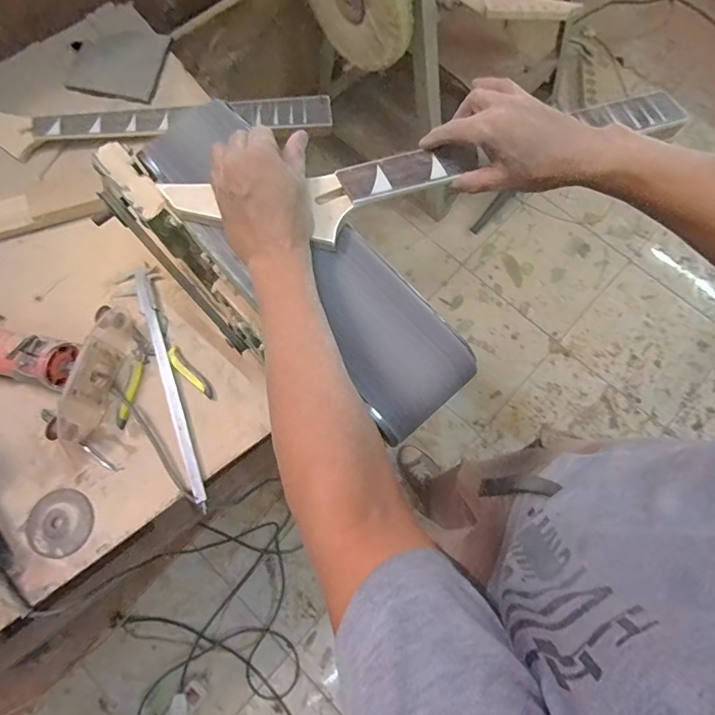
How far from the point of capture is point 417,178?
449 millimetres

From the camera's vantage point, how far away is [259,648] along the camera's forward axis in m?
1.193

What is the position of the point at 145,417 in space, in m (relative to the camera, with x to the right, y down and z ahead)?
(-0.307, 0.088, 0.643)

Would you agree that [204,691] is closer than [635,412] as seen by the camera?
Yes

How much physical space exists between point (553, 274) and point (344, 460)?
54.49 inches

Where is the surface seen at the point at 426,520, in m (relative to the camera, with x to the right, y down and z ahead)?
(0.194, 0.458, 1.251)

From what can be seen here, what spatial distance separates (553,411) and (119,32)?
1406mm

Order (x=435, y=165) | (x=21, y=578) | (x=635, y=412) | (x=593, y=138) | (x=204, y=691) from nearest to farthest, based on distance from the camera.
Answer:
1. (x=593, y=138)
2. (x=435, y=165)
3. (x=21, y=578)
4. (x=204, y=691)
5. (x=635, y=412)

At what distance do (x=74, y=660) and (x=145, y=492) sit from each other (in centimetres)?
90.0

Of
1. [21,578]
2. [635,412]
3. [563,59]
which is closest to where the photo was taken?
[21,578]

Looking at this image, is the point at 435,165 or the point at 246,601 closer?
the point at 435,165

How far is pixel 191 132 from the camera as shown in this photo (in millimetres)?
470

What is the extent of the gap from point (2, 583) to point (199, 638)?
76.2 centimetres

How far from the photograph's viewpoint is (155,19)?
940mm

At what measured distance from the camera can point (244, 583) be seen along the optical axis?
124.2 cm

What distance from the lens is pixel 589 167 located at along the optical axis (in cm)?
38.6

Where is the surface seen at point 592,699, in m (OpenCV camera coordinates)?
(0.102, 0.148, 0.193)

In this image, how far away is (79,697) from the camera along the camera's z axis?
3.704 ft

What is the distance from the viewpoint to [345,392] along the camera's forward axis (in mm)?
317

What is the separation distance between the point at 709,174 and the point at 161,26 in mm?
1084

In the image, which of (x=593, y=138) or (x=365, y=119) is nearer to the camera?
(x=593, y=138)

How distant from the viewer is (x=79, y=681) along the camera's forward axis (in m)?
1.137

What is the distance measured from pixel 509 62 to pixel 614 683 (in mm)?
1827
